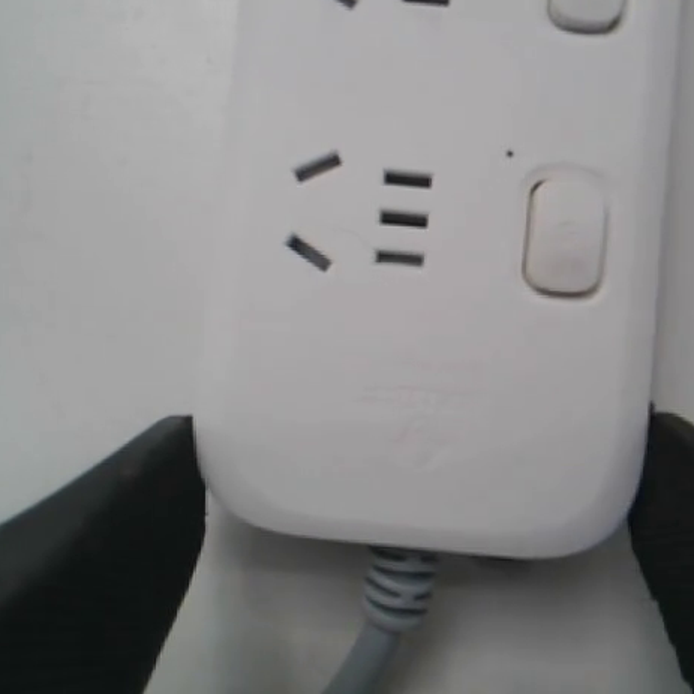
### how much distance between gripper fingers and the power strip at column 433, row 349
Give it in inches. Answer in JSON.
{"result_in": 1.0}

